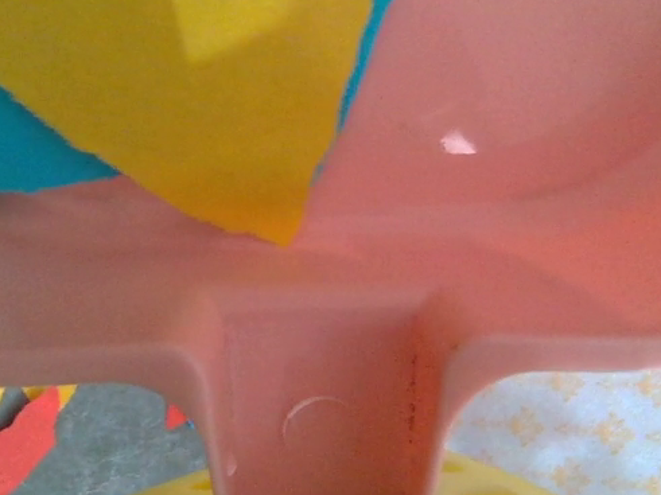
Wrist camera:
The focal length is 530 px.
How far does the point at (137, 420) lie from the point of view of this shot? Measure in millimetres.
Looks like 448mm.
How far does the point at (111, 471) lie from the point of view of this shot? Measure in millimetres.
Looks like 416mm.
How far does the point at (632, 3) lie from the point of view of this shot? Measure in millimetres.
Looks like 74mm.
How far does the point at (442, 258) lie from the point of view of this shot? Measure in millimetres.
Looks like 70mm.
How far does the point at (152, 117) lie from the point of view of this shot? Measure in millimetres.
Looks like 70mm.
